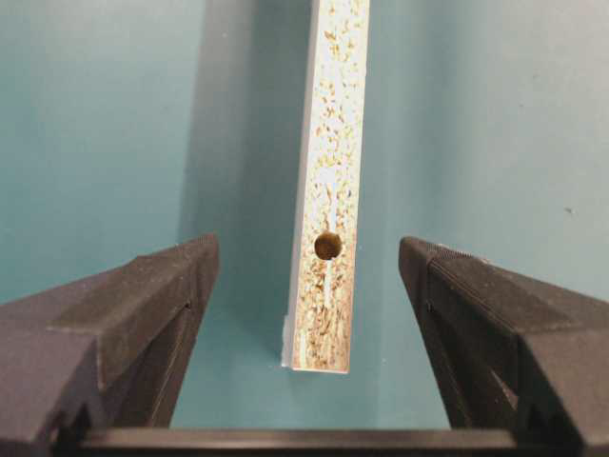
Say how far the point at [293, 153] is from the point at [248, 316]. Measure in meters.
0.060
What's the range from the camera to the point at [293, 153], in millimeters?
216
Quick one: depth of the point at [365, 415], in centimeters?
20.1
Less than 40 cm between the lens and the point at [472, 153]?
yes
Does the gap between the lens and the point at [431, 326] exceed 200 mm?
no
